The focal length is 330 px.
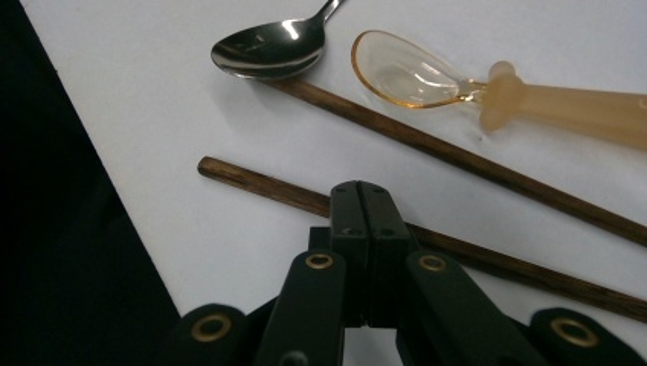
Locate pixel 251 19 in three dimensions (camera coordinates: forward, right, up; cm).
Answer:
(15.1, -3.3, 7.5)

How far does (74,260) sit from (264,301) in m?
0.153

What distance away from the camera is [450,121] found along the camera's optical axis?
0.406ft

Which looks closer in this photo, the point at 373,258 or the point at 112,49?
the point at 373,258

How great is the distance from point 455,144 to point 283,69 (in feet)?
0.228

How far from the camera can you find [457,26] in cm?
13.8

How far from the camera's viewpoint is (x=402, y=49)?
0.447ft

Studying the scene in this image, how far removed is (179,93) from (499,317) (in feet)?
0.456

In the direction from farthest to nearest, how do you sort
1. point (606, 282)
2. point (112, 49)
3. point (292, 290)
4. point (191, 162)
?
1. point (112, 49)
2. point (191, 162)
3. point (606, 282)
4. point (292, 290)

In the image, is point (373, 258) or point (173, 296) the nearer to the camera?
point (373, 258)

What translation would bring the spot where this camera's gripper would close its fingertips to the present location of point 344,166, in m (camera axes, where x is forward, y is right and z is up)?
(0.010, -0.001, 0.012)

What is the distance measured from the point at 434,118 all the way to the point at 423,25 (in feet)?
0.147

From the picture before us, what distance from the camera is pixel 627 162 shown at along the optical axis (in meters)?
0.114

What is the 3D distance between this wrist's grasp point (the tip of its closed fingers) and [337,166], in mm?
16

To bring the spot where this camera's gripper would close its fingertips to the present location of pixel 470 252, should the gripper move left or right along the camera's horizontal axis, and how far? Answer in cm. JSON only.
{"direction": "right", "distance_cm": 3.9}

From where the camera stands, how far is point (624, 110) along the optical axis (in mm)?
103

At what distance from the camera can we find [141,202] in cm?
12.5

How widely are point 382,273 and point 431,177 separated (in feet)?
0.179

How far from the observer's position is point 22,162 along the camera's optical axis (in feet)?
0.728

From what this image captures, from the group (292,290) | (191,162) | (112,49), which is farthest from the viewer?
(112,49)

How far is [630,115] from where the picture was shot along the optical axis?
0.103 meters

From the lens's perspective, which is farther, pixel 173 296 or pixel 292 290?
pixel 173 296

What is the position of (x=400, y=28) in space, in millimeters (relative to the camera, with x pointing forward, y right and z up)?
(140, 33, 66)

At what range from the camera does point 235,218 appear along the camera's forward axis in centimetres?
11.9

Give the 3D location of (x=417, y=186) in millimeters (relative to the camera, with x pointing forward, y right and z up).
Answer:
(116, 33, -1)

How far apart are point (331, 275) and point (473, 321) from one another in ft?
0.086

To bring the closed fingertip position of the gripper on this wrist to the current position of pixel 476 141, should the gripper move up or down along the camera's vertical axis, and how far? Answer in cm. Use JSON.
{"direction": "up", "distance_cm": 2.2}
